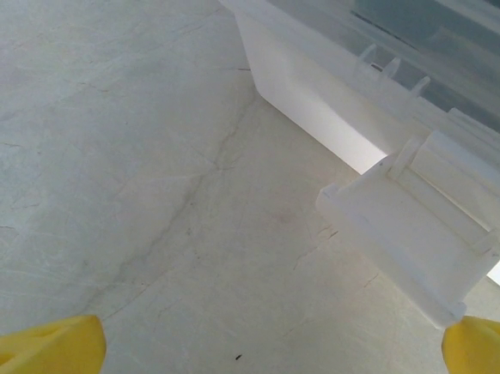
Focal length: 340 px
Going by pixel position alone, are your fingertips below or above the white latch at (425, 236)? below
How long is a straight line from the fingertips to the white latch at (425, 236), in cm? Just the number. 5.7
